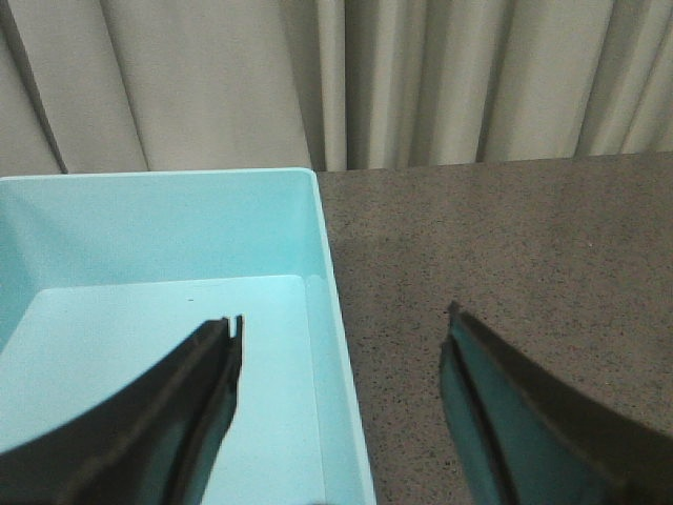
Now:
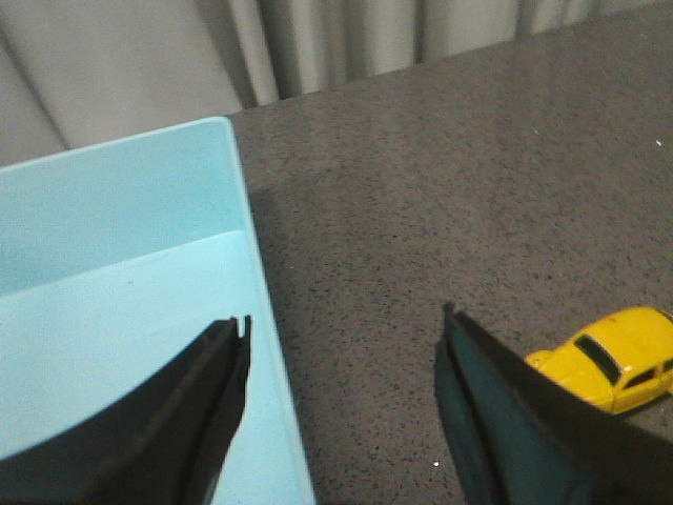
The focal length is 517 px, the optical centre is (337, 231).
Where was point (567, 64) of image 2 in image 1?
[623, 191]
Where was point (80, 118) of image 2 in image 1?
[168, 149]
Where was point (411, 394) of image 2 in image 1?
[447, 464]
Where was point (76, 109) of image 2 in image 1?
[167, 141]
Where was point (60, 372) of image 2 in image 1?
[109, 372]
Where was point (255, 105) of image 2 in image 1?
[324, 170]
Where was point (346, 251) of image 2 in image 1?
[396, 316]
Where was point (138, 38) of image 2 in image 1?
[240, 91]
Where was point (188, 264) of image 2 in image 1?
[244, 297]
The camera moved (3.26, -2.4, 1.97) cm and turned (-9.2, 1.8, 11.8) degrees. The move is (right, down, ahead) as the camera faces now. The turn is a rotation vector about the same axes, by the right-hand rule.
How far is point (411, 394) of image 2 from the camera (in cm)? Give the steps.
Same point in image 1: (447, 464)
Lens distortion: small
With the camera's turn undone = (447, 464) rotated by (9.2, -1.8, -11.8) degrees = (459, 346)
Disparity in x = 459 - 411 = 48 px
Pixels from centre = 459 - 337 = 122 px
Depth = (focal length * move right - pixels from centre * move ahead) / disparity = (517 * 3.26 - 122 * 1.97) / 48 = (1685.42 - 240.34) / 48 = 1445.08 / 48 = 30.1 cm
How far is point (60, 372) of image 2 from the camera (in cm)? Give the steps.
Same point in image 1: (109, 372)
Lens distortion: small
With the camera's turn undone = (109, 372) rotated by (9.2, -1.8, -11.8) degrees = (123, 331)
Disparity in x = 123 - 60 = 63 px
Pixels from centre = 123 - 337 = -214 px
Depth = (focal length * move right - pixels from centre * move ahead) / disparity = (517 * 3.26 - (-214) * 1.97) / 63 = (1685.42 - (-421.58)) / 63 = 2107 / 63 = 33.4 cm
